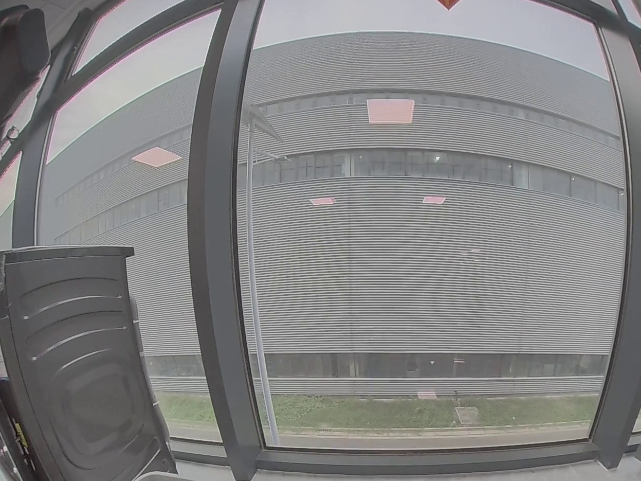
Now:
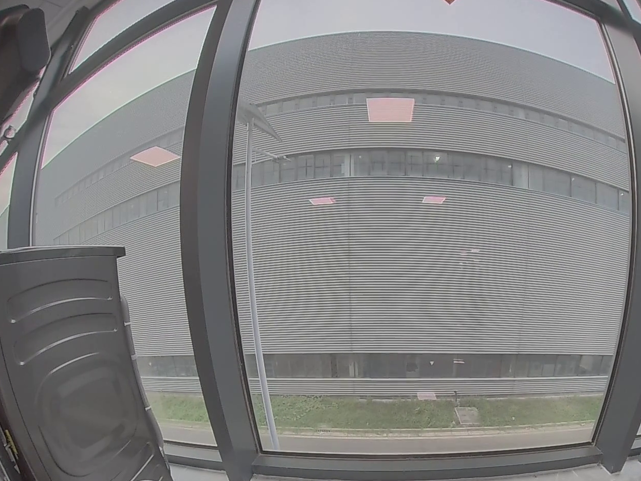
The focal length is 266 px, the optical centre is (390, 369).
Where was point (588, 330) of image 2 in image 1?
[586, 330]
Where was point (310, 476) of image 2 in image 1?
[313, 471]
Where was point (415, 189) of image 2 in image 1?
[415, 189]
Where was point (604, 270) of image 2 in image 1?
[602, 269]
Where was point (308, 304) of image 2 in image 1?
[311, 303]
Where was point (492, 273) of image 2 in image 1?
[491, 272]
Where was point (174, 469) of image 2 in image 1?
[179, 464]
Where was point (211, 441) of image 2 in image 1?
[216, 437]
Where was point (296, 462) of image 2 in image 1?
[299, 457]
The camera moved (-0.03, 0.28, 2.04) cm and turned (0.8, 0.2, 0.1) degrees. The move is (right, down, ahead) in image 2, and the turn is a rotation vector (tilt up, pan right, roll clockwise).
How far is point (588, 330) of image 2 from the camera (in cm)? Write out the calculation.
Same point in image 1: (586, 330)
Lens distortion: too large to triangulate
Depth by eye ≈ 84.5 cm
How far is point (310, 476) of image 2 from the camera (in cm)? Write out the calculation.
Same point in image 1: (313, 471)
Lens distortion: too large to triangulate
Depth by eye ≈ 91.5 cm
